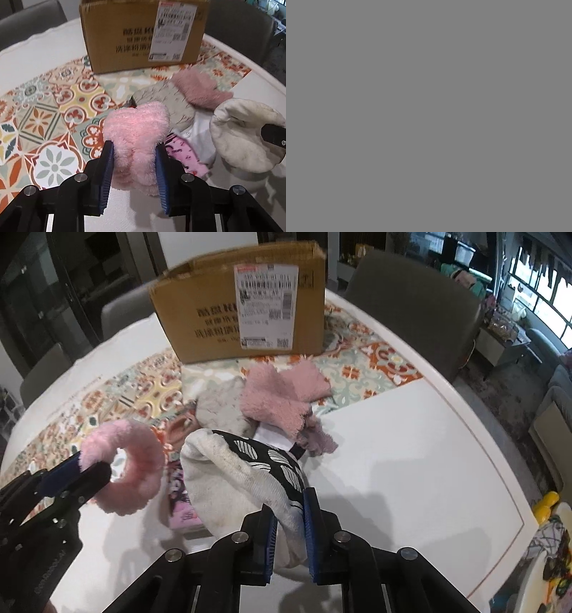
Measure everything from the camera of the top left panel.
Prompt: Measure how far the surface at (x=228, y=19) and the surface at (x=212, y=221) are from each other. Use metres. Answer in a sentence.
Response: The surface at (x=212, y=221) lies at a distance from the surface at (x=228, y=19) of about 0.576 m.

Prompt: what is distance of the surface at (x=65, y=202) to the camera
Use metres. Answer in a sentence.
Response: The depth of the surface at (x=65, y=202) is 0.058 m.

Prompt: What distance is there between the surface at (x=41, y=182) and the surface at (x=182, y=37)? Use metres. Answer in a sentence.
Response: A string stretched from the surface at (x=41, y=182) to the surface at (x=182, y=37) would measure 0.341 m.

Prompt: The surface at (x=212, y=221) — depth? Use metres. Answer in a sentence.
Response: The estimated depth of the surface at (x=212, y=221) from the camera is 0.051 m.

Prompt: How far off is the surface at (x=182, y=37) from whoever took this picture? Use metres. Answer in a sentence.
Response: From where the picture was taken, the surface at (x=182, y=37) is about 0.297 m away.

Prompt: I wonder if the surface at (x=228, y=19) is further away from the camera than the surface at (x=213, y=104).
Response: yes

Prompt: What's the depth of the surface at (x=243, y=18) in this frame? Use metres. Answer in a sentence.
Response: The surface at (x=243, y=18) appears at a camera distance of 0.399 m.

